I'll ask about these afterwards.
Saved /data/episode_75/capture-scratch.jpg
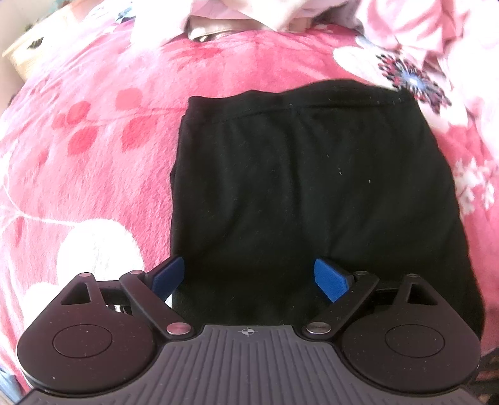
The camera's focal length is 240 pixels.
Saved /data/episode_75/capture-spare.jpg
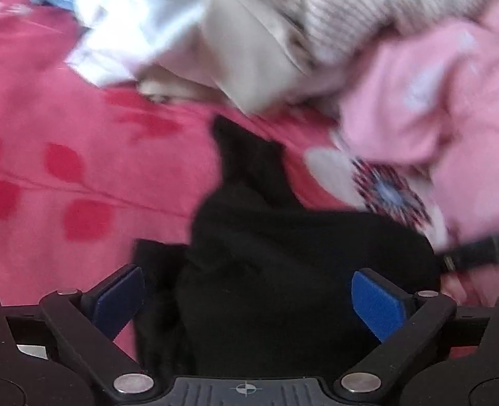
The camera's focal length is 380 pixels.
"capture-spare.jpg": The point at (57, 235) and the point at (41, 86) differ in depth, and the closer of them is the point at (57, 235).
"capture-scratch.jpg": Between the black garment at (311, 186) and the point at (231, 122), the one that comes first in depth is the black garment at (311, 186).
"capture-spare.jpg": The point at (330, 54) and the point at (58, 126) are 31 cm apart.
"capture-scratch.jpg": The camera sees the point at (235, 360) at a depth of 5 cm.
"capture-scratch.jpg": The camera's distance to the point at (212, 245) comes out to 15 cm.
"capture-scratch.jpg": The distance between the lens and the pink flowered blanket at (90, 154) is 20 cm.
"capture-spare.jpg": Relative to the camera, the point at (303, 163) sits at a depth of 45 cm.
